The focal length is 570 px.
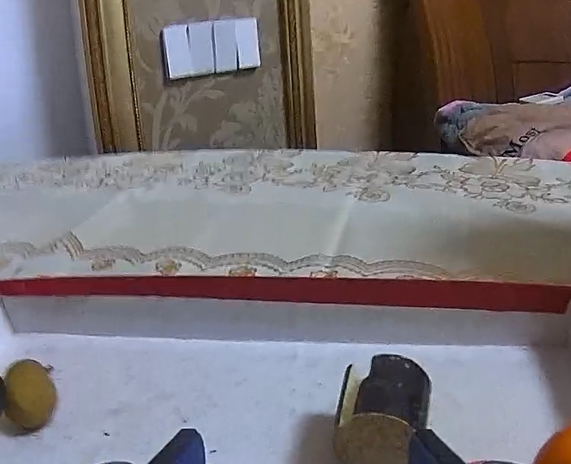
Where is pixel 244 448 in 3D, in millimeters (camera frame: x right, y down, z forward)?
(-17, 86, 215)

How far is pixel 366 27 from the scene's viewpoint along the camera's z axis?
3.745 ft

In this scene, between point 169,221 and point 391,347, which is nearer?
point 391,347

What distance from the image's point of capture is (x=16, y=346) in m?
0.291

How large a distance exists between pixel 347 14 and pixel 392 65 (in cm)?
16.4

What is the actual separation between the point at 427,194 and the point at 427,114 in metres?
0.721

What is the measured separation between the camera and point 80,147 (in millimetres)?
985

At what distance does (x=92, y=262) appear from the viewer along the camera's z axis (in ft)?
1.287

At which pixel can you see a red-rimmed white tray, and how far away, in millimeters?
[293, 289], 272 millimeters

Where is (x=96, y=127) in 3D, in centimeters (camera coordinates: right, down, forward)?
(-31.2, -17.8, 89.5)

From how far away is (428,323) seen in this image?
0.868 feet

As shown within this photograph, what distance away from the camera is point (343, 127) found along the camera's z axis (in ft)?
3.875

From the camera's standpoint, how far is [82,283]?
0.944ft

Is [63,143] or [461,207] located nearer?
[461,207]

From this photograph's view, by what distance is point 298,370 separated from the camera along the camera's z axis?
0.844ft

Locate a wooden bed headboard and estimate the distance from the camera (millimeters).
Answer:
(513,49), 1224 millimeters

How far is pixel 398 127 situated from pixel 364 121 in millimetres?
83

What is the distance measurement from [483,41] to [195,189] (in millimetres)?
931

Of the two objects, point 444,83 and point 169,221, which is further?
point 444,83
